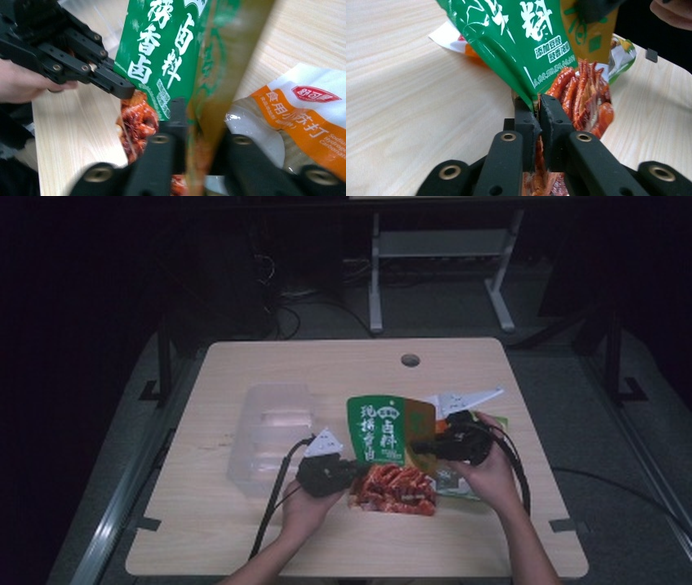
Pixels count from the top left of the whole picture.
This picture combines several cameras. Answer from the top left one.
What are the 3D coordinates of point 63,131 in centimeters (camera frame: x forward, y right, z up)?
(27.0, -16.8, -5.1)

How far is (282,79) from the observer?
0.22 m

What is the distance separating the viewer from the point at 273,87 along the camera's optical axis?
21.9cm

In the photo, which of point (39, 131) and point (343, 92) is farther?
point (39, 131)

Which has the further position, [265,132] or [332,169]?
[265,132]

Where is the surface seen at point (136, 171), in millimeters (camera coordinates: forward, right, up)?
(54, -11, -22)

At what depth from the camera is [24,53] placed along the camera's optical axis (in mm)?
153

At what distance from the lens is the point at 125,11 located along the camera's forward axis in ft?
1.21

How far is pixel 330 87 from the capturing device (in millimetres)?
181

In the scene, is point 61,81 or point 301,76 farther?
point 301,76

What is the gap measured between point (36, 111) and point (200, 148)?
13.40 inches

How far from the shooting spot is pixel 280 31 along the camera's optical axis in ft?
0.88

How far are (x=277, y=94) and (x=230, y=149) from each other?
161mm

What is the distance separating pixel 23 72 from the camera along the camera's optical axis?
18.4 centimetres

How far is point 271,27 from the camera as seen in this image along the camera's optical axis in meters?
0.28

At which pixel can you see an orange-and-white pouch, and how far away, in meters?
[301, 110], 0.172 meters

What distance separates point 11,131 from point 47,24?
1.333 feet

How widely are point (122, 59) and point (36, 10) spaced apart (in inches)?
3.52
